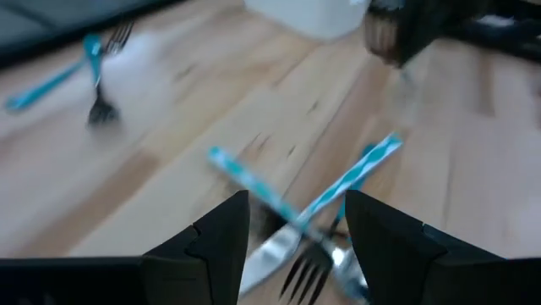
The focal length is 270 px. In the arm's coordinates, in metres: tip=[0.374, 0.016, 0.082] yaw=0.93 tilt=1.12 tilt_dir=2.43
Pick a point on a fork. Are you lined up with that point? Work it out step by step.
Fork: at (314, 259)
Going straight down, the gripper lands at: (270, 283)
Offset right in the image ≈ 0.030 m
Offset up in the image ≈ 0.015 m
Image right, in the arm's axes = (cos(yaw), sin(yaw)) = (cos(0.93), sin(0.93)) = (0.598, 0.802)
Image up, in the arm's axes = (-sin(yaw), cos(yaw)) = (-0.802, 0.598)
Move = offset right × image right + offset up × image up = 0.030 × (0.598, 0.802) + 0.015 × (-0.802, 0.598) = (0.006, 0.033) m
Target = tip + move = (0.374, 0.016) + (0.006, 0.033) = (0.380, 0.049) m
Distance to move = √(0.006² + 0.033²) = 0.034 m
Lined up (within 0.02 m)? 0.034 ≥ 0.02, so no
